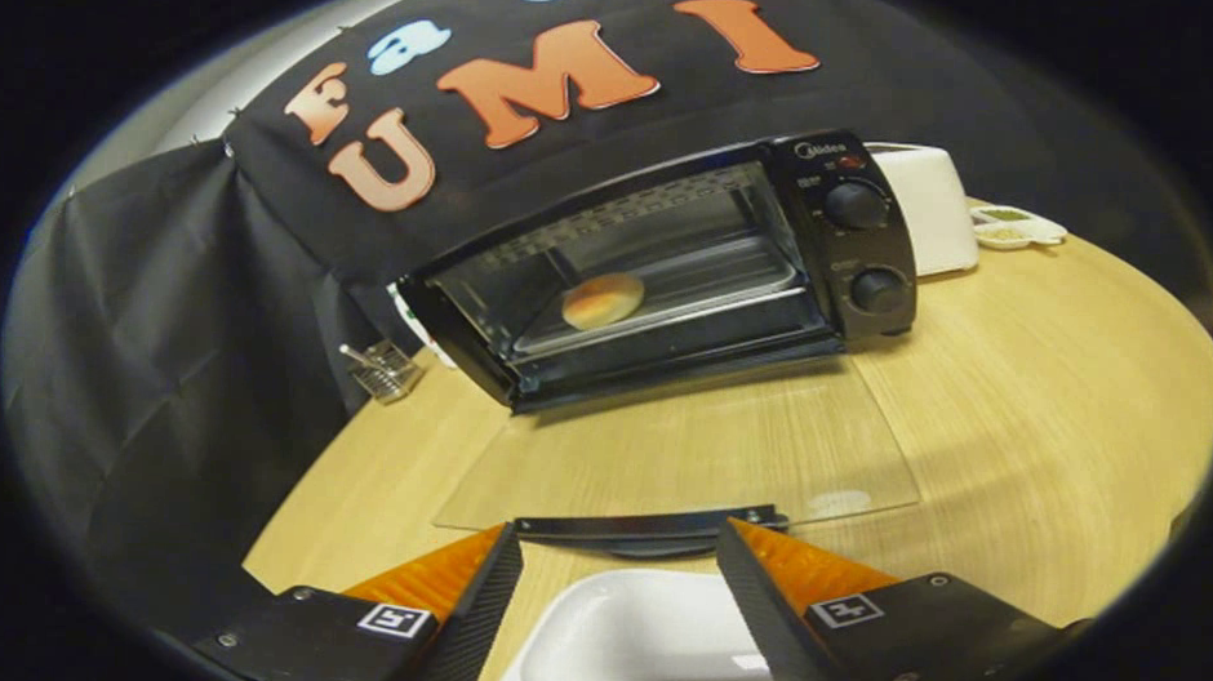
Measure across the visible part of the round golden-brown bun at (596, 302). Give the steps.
Physical size: about 7.5 cm
Endpoints: (561, 314), (645, 287)
Apparent size = sqrt((645 - 561)^2 + (314 - 287)^2) = 88 px
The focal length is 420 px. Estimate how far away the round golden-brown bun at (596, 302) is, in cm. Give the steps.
Depth = focal length * physical size / apparent size = 420 * 7.5 / 88 = 35.8 cm
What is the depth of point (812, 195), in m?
0.191
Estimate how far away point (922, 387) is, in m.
0.218
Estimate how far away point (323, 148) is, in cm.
78.8
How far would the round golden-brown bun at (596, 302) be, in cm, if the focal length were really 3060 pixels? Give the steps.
Depth = focal length * physical size / apparent size = 3060 * 7.5 / 88 = 260.8 cm
